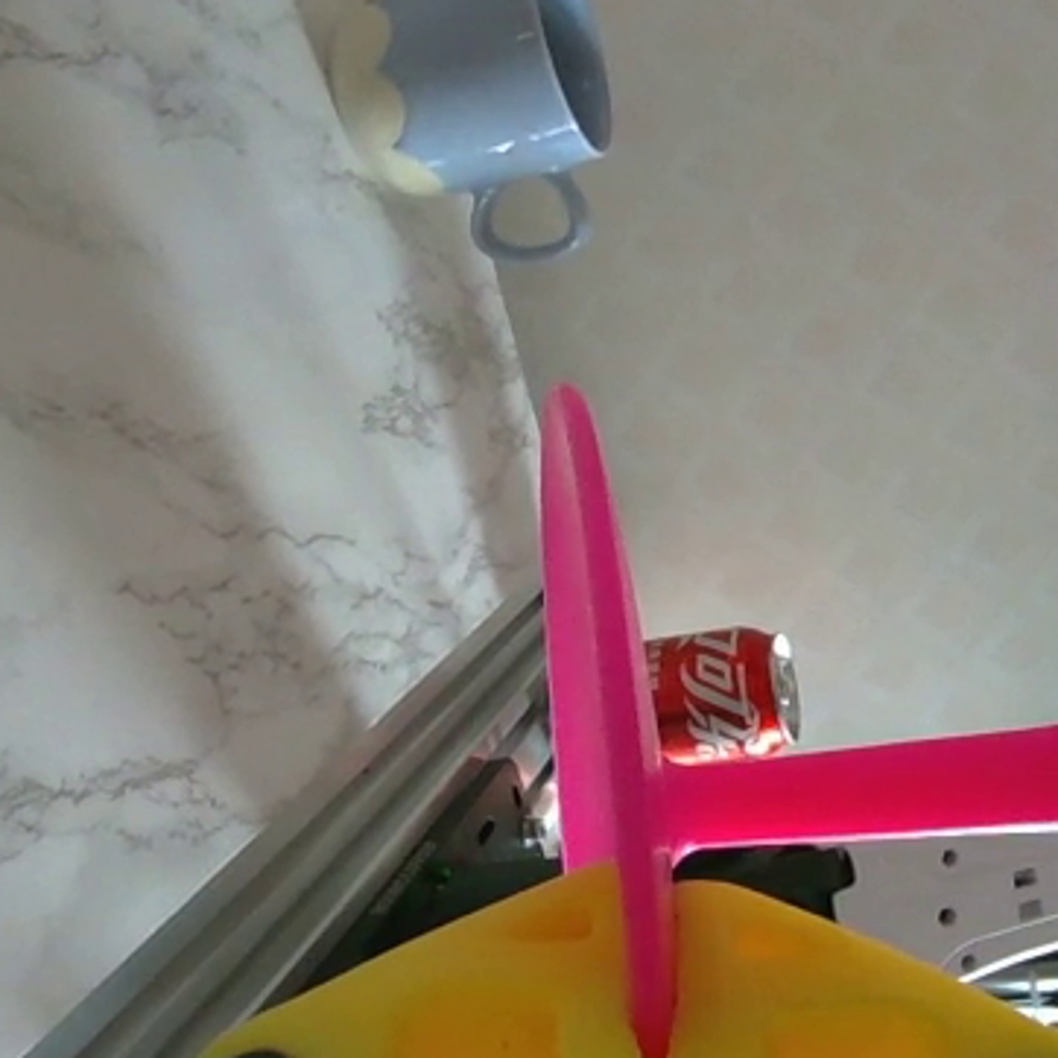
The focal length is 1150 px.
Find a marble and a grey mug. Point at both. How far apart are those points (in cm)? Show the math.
Marble: at (127, 419), depth: about 31.6 cm
Grey mug: at (466, 68), depth: about 43.5 cm
Offset across the image: about 16.8 cm
Depth offset = 43.5 - 31.6 = 11.9 cm
Straight-line distance = sqrt(offset across the image^2 + depth offset^2) = sqrt(16.8^2 + 11.9^2) = 20.6 cm
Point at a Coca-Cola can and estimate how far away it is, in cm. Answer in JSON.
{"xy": [726, 691], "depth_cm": 53.1}
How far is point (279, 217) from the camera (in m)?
0.406
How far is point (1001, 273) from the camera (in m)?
0.596
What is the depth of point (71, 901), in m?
0.271
